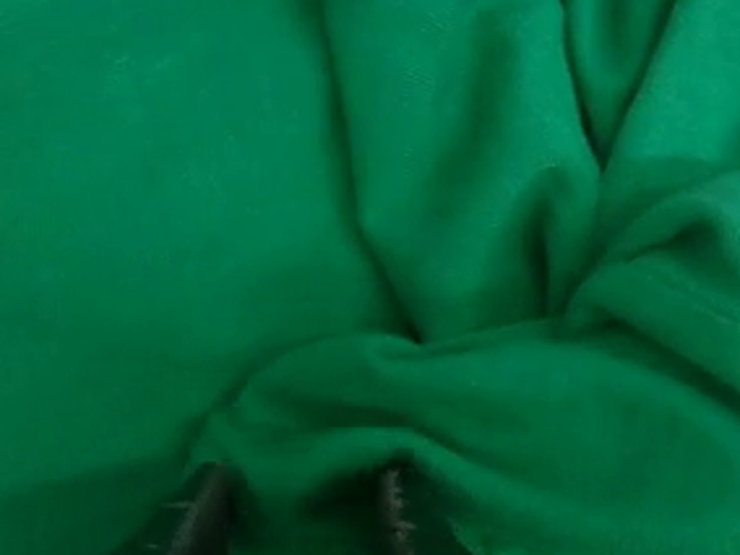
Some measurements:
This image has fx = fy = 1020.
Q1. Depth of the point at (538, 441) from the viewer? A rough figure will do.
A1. Approximately 15 cm.

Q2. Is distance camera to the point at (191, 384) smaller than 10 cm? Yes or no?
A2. No.

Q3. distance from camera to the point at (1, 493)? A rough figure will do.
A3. Approximately 15 cm.

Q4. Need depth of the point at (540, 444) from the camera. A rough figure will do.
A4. Approximately 15 cm.

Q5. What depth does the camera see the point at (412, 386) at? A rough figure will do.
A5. Approximately 15 cm.

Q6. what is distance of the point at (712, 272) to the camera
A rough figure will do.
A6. Approximately 15 cm.

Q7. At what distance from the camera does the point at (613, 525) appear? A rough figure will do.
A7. Approximately 14 cm.

